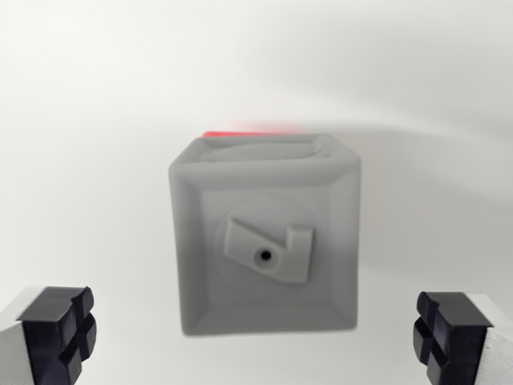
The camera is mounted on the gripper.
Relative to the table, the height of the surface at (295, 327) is 0.107 meters.
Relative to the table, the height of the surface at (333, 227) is 0.106 meters.
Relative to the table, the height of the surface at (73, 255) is 0.000 meters.
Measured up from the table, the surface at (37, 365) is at 0.141 meters.
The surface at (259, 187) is 0.106 meters above the table.
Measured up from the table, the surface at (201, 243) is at 0.107 meters.
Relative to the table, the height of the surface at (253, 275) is 0.107 meters.
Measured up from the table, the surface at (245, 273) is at 0.107 meters.
